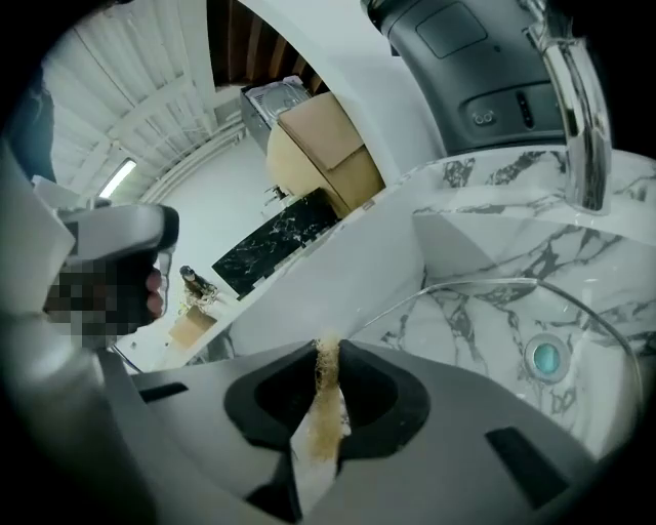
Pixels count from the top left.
### Tell me the distance from the viewpoint to the point at (407, 170). (Unit: millimeters)
495 mm.

### Check whether the distance from the camera to the point at (428, 272) is below 510 mm.
Yes.

### From this vantage point, how far off is the point at (328, 165)? (Unit: millimeters)
474 mm.

### In this image, which is closer: the point at (318, 282) or the point at (378, 282)?
The point at (318, 282).

### How far is the point at (254, 227) from me, looking through this camera? (Unit: millimeters)
2716 mm.

### So how far away from us is the point at (244, 208) in this picture? (Unit: millimeters)
2584 mm.

### what is distance between the point at (428, 272) and the point at (328, 165)
(Unit: millimeters)
458 mm.

